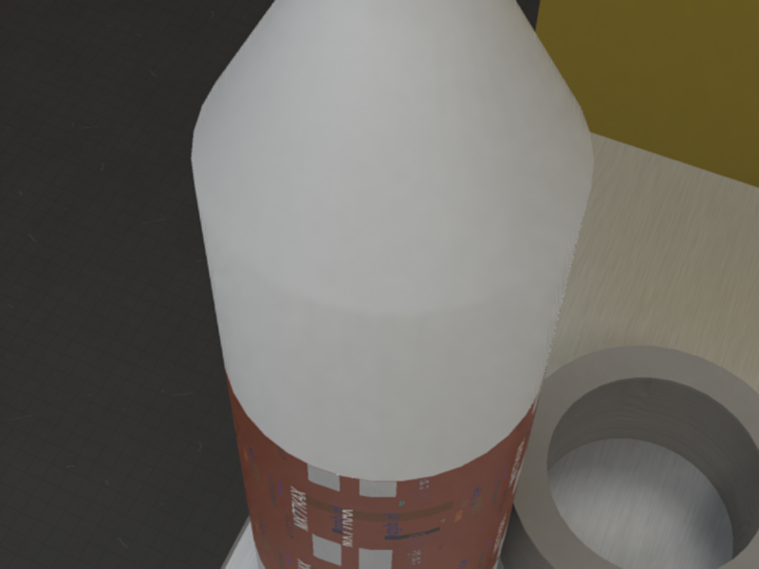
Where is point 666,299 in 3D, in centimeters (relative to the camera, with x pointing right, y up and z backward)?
(12.1, -0.6, -53.7)

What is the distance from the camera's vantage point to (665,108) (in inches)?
30.36

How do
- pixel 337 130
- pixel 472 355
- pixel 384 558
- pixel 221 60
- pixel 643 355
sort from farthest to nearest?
pixel 221 60 > pixel 643 355 > pixel 384 558 > pixel 472 355 > pixel 337 130

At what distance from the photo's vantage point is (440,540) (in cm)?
35.8

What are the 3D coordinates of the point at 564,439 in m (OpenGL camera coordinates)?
(0.070, -0.059, -0.480)

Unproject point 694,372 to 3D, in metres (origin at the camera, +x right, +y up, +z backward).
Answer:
(0.114, -0.032, -0.462)

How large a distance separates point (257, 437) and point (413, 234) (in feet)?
0.350

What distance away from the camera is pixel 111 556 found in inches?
44.48

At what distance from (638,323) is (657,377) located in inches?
2.85

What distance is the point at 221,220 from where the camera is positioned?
0.865 ft

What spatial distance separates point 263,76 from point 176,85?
4.031 ft

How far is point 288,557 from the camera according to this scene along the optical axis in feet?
1.268

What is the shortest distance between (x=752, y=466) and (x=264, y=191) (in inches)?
10.48

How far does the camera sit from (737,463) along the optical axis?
0.464 metres

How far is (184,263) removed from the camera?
1.308 meters

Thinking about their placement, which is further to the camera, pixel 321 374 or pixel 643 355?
pixel 643 355

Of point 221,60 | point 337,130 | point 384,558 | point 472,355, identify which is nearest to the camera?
point 337,130

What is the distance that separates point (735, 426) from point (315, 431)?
8.20 inches

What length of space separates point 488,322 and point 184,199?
1.117 meters

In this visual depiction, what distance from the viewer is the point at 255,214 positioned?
0.256 meters

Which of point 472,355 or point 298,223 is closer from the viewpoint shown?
point 298,223

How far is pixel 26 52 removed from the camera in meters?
1.470
